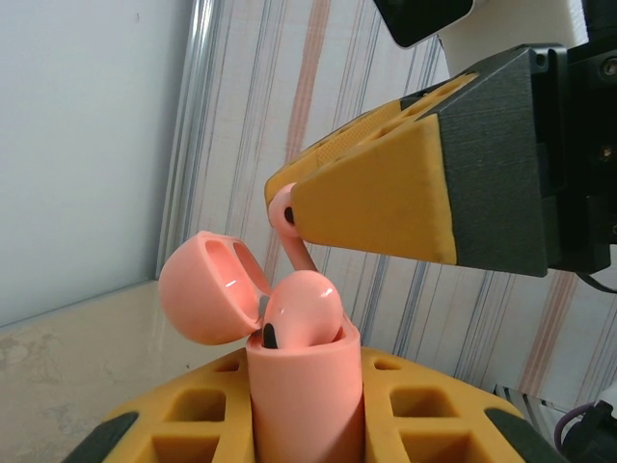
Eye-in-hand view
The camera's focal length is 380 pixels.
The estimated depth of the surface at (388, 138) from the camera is 8.7 centimeters.
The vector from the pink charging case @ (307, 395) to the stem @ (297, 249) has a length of 5.1 centimeters.
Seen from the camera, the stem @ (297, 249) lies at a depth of 10.6 centimeters.
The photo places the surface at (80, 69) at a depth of 63.6 centimeters.
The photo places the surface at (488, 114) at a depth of 8.9 centimeters.
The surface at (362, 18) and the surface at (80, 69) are 50.7 centimeters apart.
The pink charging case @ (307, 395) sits 6.0 centimeters from the camera.
